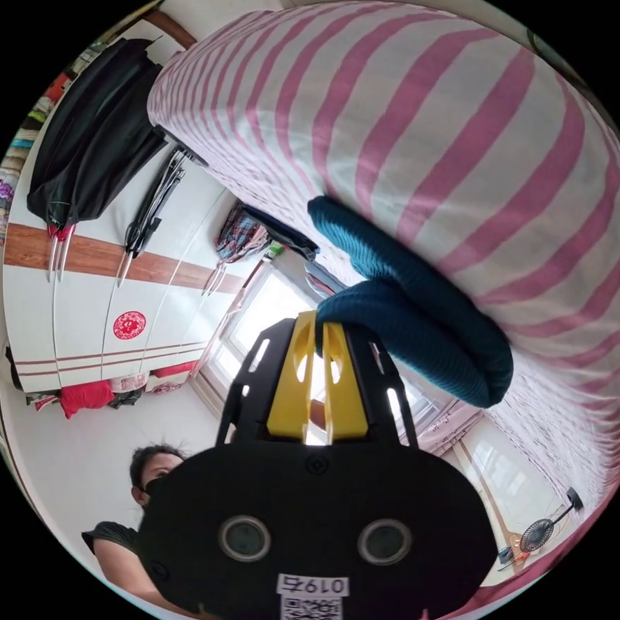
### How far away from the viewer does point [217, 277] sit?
Around 1.72 m.

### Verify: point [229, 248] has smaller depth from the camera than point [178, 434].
Yes.

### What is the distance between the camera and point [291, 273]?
Around 2.29 m.

